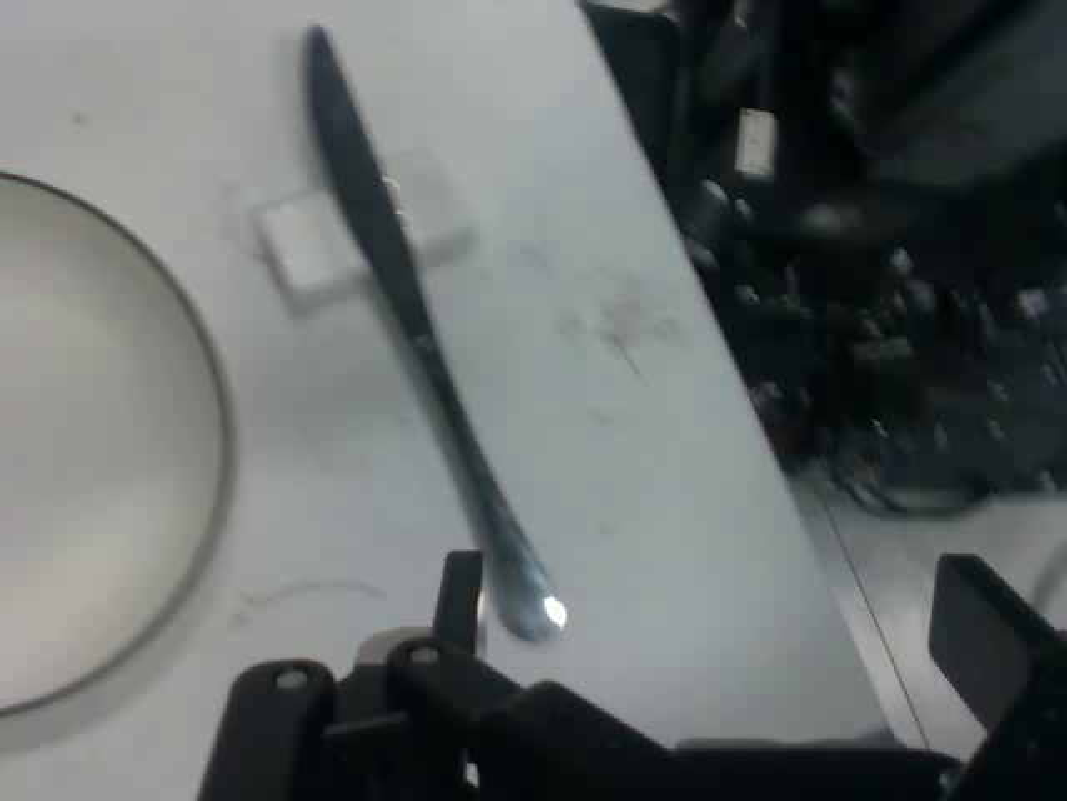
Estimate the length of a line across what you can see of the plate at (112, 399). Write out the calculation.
True size ≈ 15.6 cm
Opposite edges: (115, 222), (115, 659)
Size in the image = 659 − 222 = 437 px
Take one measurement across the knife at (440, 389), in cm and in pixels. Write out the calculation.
True size ≈ 23.9 cm
Opposite edges: (305, 63), (543, 638)
Size in the image = √((543 − 305)² + (638 − 63)²) = 622 px
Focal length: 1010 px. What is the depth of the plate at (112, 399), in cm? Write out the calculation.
Depth = focal length × true size ÷ size in the image = 1010 × 15.6 ÷ 437 = 36.1 cm
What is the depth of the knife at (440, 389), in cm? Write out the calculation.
Depth = focal length × true size ÷ size in the image = 1010 × 23.9 ÷ 622 = 38.8 cm
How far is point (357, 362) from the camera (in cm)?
38.8
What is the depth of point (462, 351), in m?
0.393
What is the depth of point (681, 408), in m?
0.400
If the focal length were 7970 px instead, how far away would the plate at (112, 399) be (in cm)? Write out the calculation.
Depth = focal length × true size ÷ size in the image = 7970 × 15.6 ÷ 437 = 284.5 cm
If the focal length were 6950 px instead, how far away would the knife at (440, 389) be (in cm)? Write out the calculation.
Depth = focal length × true size ÷ size in the image = 6950 × 23.9 ÷ 622 = 267.0 cm
